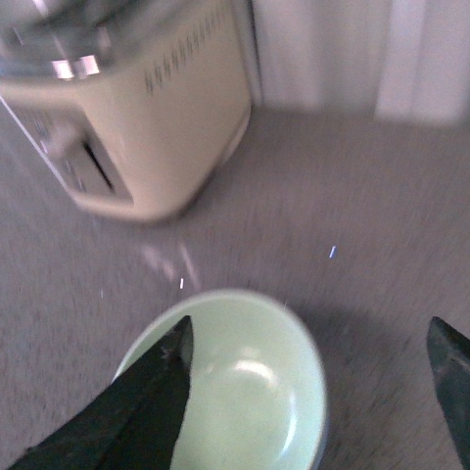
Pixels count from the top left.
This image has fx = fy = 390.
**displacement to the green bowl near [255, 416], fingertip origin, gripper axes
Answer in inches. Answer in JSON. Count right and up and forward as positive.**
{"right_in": -0.8, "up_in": -6.6, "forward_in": 3.7}

